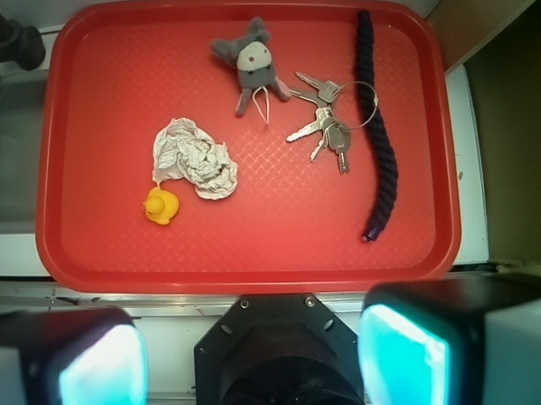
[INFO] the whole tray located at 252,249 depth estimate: 29.0 cm
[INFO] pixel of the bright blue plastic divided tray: not in this picture
